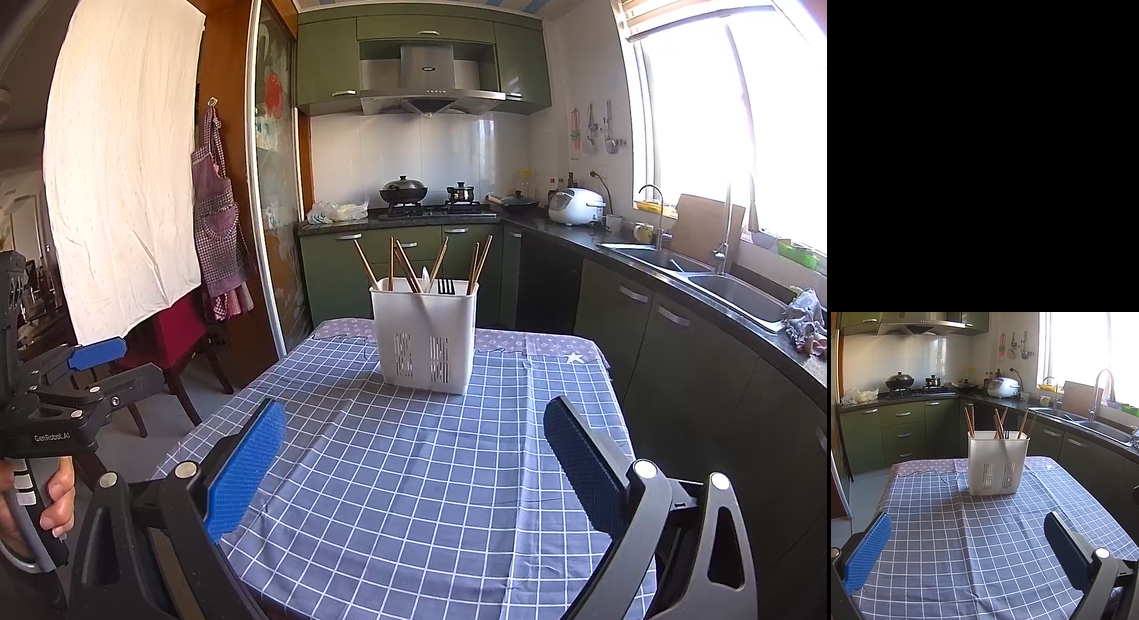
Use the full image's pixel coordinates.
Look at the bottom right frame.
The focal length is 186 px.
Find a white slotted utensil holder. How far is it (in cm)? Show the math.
Location: (996, 466)
Edges: (968, 463), (1024, 462)
Apparent span = sqrt((1024 - 968)^2 + (463 - 462)^2) = 56 px
Real span: about 13.7 cm
Depth = focal length * real span / apparent span = 186 * 13.7 / 56 = 45.5 cm
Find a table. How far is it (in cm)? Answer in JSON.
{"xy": [957, 555], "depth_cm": 31.2}
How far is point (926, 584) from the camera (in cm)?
25.1
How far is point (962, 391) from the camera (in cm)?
206.6
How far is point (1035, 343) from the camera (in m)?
1.514
